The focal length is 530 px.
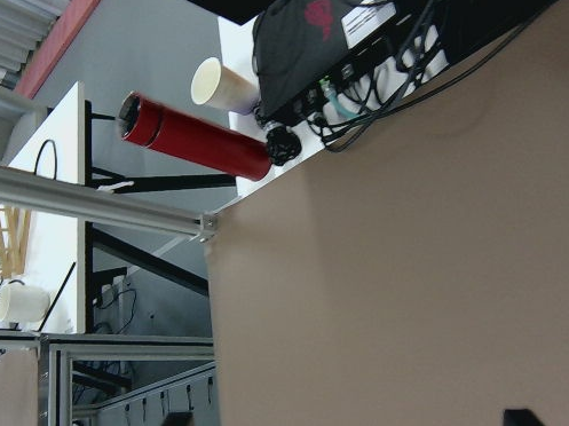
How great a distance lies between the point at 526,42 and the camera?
1.611ft

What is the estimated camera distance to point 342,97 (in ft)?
2.415

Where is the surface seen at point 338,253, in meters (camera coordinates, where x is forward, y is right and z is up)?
(0.608, 0.062, -0.047)

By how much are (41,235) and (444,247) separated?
1.383 meters

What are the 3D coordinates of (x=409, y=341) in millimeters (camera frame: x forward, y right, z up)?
(513, 122, -126)

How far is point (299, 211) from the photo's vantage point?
2.205ft

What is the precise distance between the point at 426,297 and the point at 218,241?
14.39 inches

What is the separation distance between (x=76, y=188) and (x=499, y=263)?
490 millimetres

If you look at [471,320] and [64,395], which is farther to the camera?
[64,395]

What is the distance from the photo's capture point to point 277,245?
68.9 cm

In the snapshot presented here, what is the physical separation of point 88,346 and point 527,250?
112.8cm

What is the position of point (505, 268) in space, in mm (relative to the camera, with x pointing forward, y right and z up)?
(456, 193, -48)

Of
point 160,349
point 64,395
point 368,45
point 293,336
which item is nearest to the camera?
point 293,336

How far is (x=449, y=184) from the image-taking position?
1.701 ft

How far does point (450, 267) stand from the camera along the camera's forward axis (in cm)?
49.7

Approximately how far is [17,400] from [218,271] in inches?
31.53

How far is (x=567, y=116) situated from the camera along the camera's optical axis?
0.446 m

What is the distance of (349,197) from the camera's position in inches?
24.19

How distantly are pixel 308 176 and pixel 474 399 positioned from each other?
0.331 metres

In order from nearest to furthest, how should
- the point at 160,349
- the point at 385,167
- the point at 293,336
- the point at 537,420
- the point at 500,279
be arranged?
the point at 537,420, the point at 500,279, the point at 385,167, the point at 293,336, the point at 160,349

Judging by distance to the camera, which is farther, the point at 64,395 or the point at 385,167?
the point at 64,395

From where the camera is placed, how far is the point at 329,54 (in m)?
0.715

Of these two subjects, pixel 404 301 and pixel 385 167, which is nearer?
pixel 404 301
